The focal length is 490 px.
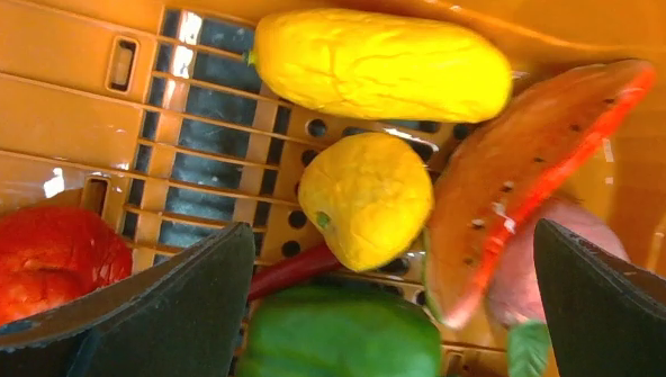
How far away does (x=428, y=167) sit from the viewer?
26.1 cm

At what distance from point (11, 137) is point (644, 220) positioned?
0.315 m

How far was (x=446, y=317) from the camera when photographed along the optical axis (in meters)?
0.199

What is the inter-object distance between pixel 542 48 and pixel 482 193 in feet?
0.254

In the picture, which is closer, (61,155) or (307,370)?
(307,370)

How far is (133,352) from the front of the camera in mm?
88

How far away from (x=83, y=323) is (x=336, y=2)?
189 millimetres

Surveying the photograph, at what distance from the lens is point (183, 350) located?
0.351 feet

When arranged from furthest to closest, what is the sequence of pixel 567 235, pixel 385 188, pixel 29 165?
pixel 29 165 → pixel 385 188 → pixel 567 235

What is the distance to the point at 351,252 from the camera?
20.9 centimetres

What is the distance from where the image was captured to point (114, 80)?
23.2 centimetres

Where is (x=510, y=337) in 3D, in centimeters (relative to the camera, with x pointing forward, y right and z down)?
(23.3, 8.8, 7.4)

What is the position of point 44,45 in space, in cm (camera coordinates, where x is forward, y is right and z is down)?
(22.7, -12.5, -6.3)

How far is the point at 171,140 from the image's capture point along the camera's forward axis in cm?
24.0

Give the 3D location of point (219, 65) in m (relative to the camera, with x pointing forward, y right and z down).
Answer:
(0.239, -0.053, -0.059)

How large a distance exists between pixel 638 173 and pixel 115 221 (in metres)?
0.273

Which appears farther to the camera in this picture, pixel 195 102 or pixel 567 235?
pixel 195 102

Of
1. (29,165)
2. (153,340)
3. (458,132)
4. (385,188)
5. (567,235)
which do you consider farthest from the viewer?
(458,132)

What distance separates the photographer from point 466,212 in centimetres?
22.1

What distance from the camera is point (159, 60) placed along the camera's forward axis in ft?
0.770

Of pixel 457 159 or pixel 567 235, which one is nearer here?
pixel 567 235

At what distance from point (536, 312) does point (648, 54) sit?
0.129 metres

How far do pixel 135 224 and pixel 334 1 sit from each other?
140 millimetres
